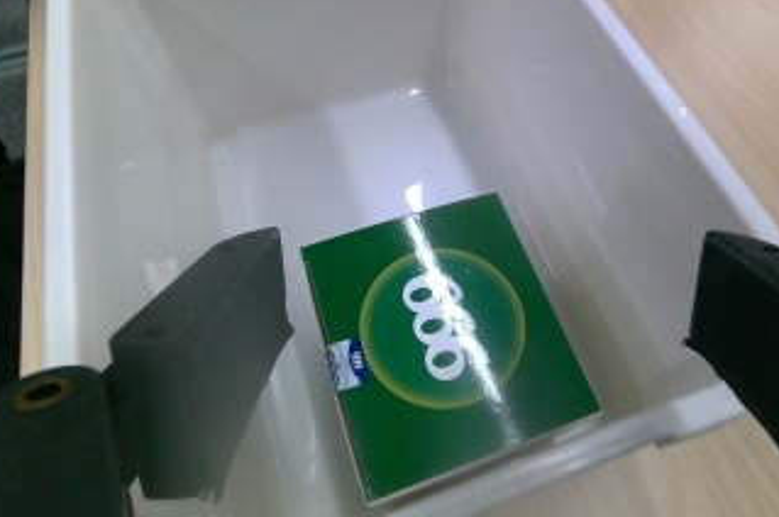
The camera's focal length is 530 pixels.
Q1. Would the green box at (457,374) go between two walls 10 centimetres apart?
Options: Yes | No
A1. Yes

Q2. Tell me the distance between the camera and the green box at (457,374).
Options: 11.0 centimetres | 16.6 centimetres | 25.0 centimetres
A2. 16.6 centimetres

